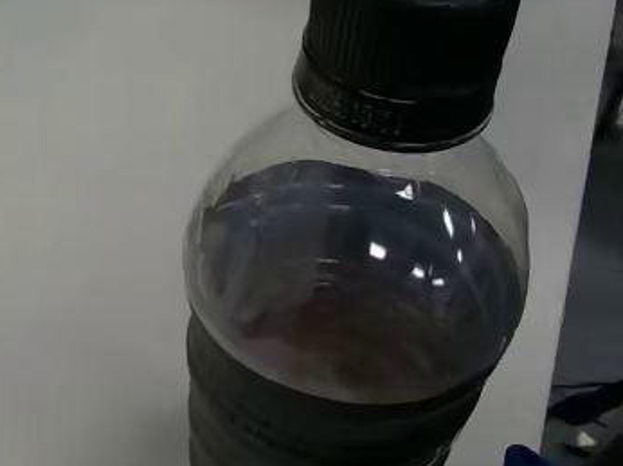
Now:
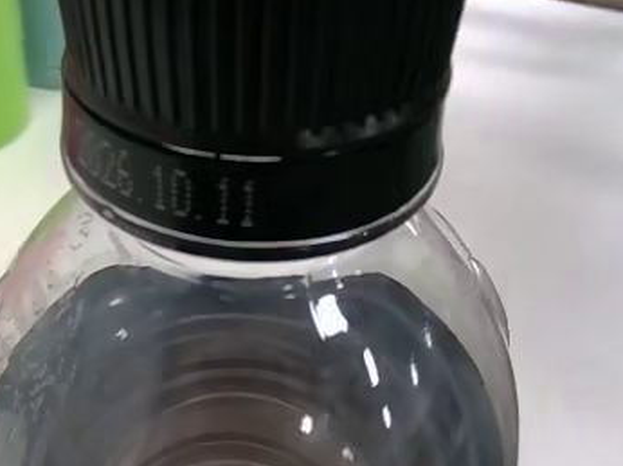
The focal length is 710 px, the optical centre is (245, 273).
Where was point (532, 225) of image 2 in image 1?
hidden
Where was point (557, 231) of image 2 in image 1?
hidden
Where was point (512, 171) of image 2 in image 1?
out of view
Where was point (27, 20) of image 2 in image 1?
out of view
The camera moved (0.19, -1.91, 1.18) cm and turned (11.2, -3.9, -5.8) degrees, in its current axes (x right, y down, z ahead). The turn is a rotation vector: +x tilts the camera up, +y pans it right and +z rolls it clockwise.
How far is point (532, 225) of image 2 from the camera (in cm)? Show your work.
Same point in image 1: hidden, so can't triangulate
Depth ~ 44.5 cm
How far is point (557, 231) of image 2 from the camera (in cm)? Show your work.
Same point in image 1: hidden, so can't triangulate
Depth ~ 44.3 cm
